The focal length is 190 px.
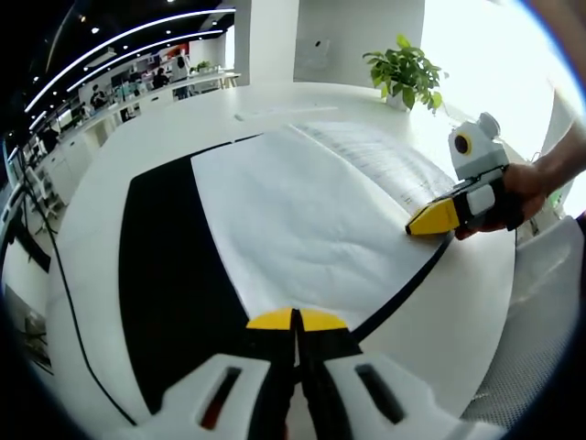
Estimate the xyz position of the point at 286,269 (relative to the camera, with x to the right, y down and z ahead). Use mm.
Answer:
(-7, 38, 142)

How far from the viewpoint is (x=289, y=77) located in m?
2.386

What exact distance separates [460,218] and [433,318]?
9.0cm

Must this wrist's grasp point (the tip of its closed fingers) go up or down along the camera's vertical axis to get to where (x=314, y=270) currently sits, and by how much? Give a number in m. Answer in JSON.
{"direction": "up", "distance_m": 0.020}

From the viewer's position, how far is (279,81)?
7.706 feet

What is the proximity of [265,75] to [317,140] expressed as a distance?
2.730 meters

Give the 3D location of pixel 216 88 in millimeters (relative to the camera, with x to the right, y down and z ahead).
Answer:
(-1532, -2550, 2885)

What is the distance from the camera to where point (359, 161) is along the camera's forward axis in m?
0.246

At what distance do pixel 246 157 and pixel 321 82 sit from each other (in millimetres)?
3254

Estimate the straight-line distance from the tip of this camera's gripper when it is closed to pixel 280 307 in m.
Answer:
0.015

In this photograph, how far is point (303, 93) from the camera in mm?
651

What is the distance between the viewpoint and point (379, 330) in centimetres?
11.4

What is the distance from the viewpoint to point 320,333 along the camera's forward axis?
7.5 centimetres

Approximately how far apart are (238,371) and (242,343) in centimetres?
1.7

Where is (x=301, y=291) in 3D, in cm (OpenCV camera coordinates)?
(0.4, 5.1, 13.1)

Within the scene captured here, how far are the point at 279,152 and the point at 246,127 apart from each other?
140mm

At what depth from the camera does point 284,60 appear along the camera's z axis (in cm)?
211.7

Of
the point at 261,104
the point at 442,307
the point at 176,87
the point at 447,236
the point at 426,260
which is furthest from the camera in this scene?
the point at 176,87

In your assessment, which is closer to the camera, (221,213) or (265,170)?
(221,213)

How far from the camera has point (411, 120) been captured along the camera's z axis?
55.6 cm

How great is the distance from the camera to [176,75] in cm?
262.1

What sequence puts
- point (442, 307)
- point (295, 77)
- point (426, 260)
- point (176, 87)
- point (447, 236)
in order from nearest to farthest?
point (442, 307) < point (426, 260) < point (447, 236) < point (176, 87) < point (295, 77)

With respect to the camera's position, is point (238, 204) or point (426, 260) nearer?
point (426, 260)

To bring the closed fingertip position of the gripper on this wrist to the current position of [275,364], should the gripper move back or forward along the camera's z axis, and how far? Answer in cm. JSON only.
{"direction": "back", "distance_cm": 6.1}

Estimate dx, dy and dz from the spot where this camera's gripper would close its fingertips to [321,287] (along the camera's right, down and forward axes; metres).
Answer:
(0.016, -0.010, 0.018)

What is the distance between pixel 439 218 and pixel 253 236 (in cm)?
16.5
